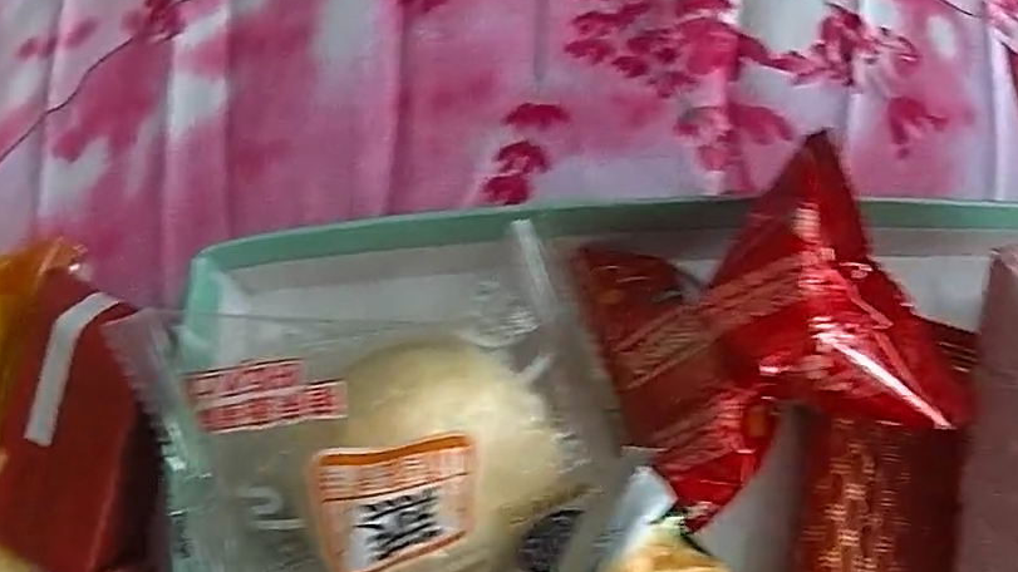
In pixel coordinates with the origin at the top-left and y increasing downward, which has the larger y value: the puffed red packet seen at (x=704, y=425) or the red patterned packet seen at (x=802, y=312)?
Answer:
the puffed red packet
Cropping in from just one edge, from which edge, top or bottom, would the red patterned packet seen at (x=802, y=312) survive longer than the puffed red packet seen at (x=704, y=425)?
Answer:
bottom
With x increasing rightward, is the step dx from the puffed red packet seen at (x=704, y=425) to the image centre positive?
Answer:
no
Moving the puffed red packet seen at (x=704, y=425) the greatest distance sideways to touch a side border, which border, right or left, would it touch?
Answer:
left
